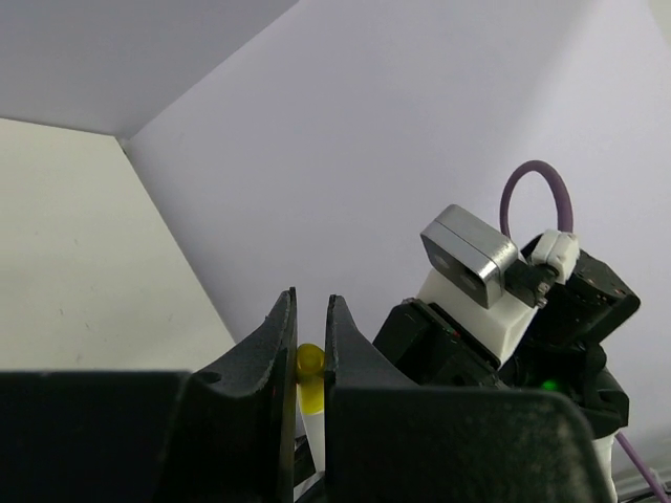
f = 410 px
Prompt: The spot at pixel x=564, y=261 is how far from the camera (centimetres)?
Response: I'd estimate 18.2cm.

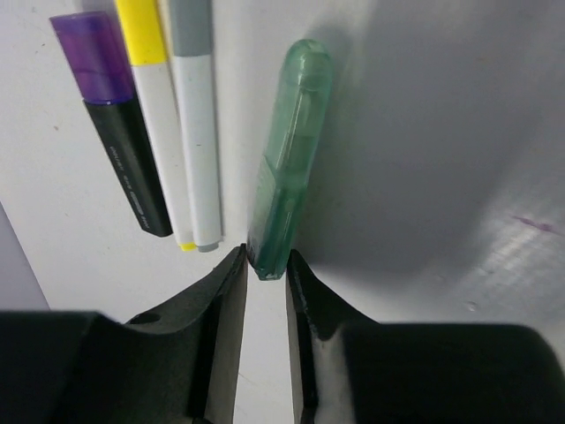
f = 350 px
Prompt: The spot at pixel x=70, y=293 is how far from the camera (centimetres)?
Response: I'd estimate 41.0cm.

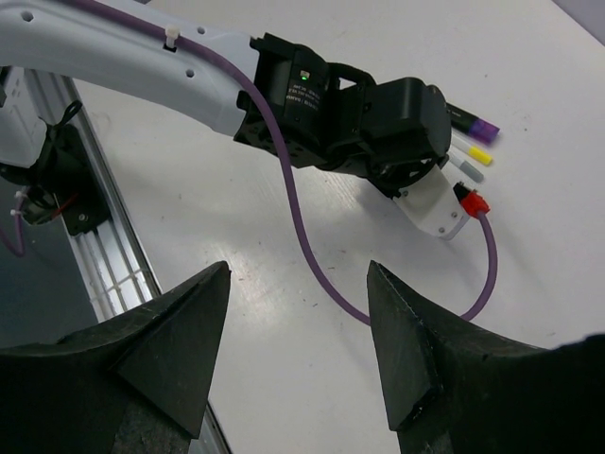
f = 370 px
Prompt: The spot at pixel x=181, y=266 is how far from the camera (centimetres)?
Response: I'd estimate 53.4cm.

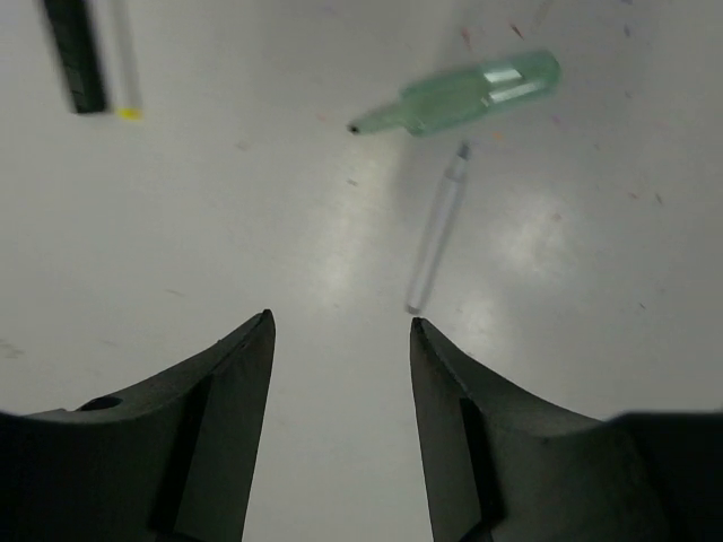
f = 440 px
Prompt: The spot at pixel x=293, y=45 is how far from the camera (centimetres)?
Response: I'd estimate 27.1cm.

